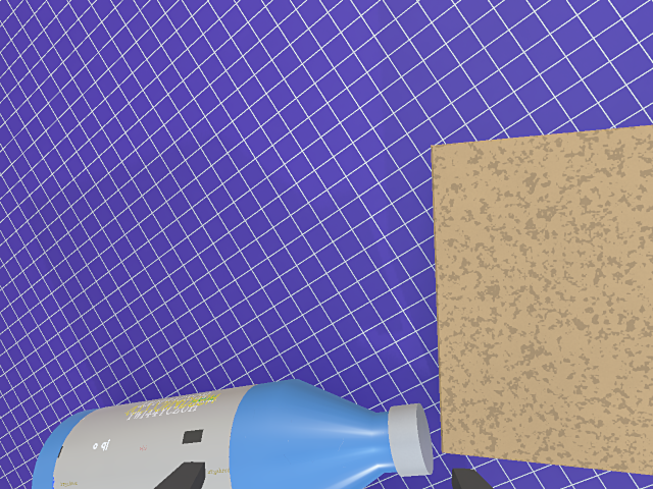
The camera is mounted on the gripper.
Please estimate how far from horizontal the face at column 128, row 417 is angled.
73 degrees
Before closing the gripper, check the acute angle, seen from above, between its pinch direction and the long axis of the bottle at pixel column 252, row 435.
15 degrees
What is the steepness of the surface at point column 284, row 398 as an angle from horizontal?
74 degrees
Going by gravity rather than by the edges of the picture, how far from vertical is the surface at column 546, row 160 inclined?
90 degrees
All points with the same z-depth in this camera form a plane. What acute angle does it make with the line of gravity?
72 degrees
